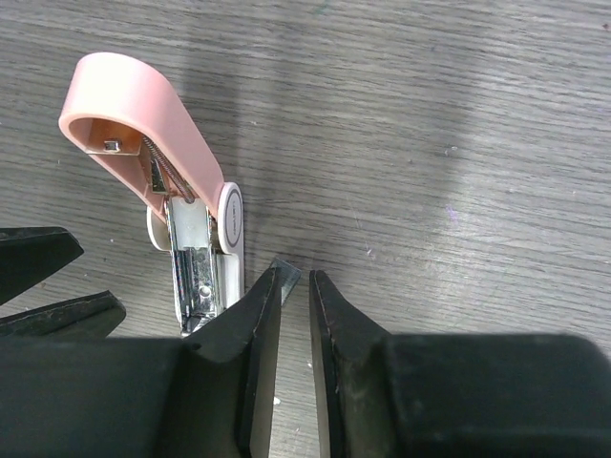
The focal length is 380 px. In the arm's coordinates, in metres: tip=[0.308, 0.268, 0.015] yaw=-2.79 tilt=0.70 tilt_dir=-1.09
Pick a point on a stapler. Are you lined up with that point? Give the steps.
Stapler: pixel (126, 116)
Where the gripper would land if it went straight down: (295, 276)
Offset right in the picture ≈ -0.025 m
Offset up in the picture ≈ 0.055 m
Picture right, in the arm's axes = (cos(yaw), sin(yaw)) = (cos(-2.79), sin(-2.79)) = (-0.939, -0.344)
Picture up, in the arm's axes = (-sin(yaw), cos(yaw)) = (0.344, -0.939)
Move = offset right × picture right + offset up × picture up = -0.025 × (-0.939, -0.344) + 0.055 × (0.344, -0.939) = (0.042, -0.043) m
Goal = tip + move = (0.308, 0.268) + (0.042, -0.043) = (0.350, 0.225) m
Length of the move = √(0.042² + (-0.043)²) = 0.060 m
Lined up (within 0.02 m)? 0.060 ≥ 0.02, so no
